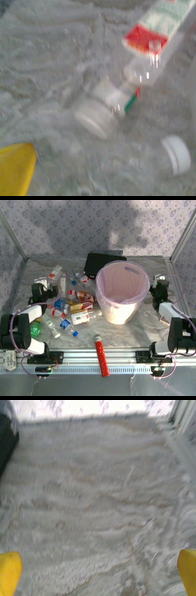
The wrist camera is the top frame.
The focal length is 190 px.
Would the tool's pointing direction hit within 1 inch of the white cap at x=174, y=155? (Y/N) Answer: N
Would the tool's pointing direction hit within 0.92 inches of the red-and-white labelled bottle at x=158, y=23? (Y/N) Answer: N
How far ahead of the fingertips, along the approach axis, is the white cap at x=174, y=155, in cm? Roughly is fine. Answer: 5 centimetres
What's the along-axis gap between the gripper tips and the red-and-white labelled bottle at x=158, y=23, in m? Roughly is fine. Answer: 0.15 metres
